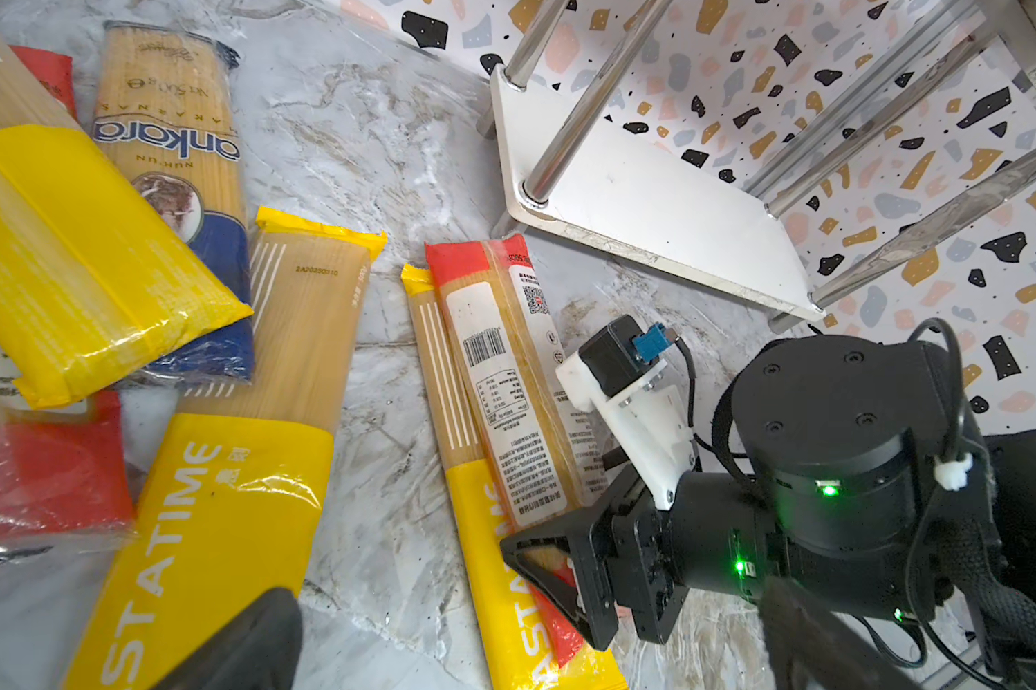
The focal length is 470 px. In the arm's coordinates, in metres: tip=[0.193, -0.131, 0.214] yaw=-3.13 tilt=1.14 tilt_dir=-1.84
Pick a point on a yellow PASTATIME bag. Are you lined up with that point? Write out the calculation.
Yellow PASTATIME bag: pixel (523, 629)
Where the gripper would land if lowered straight down: (322, 665)
Gap right in the picture ≈ 0.105 m
Gap up in the picture ≈ 0.016 m
Picture right, in the arm's axes = (cos(yaw), sin(yaw)) = (cos(-3.13), sin(-3.13)) = (-1.000, -0.012)
Picture up, in the arm's axes = (-sin(yaw), cos(yaw)) = (0.012, -1.000)
Move = gap right * picture right + gap up * picture up = 0.105 * (-1.000, -0.012) + 0.016 * (0.012, -1.000) = (-0.105, -0.017) m
Goal = tip + move = (0.193, -0.131) + (-0.105, -0.017) = (0.088, -0.148) m
Length of the move = sqrt((-0.105)^2 + (-0.017)^2) = 0.106 m
Lined up (within 0.02 m)? 0.106 >= 0.02, so no
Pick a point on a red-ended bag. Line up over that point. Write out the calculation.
Red-ended bag: pixel (503, 343)
Where the gripper would land if lowered straight down: (322, 665)
Gap right in the picture ≈ 0.068 m
Gap up in the picture ≈ 0.175 m
Picture right, in the arm's axes = (cos(yaw), sin(yaw)) = (cos(-3.13), sin(-3.13)) = (-1.000, -0.012)
Picture up, in the arm's axes = (-sin(yaw), cos(yaw)) = (0.012, -1.000)
Move = gap right * picture right + gap up * picture up = 0.068 * (-1.000, -0.012) + 0.175 * (0.012, -1.000) = (-0.066, -0.176) m
Goal = tip + move = (0.193, -0.131) + (-0.066, -0.176) = (0.127, -0.307) m
Length of the move = sqrt((-0.066)^2 + (-0.176)^2) = 0.188 m
Lined up to begin with (within 0.02 m)? 0.188 >= 0.02, so no
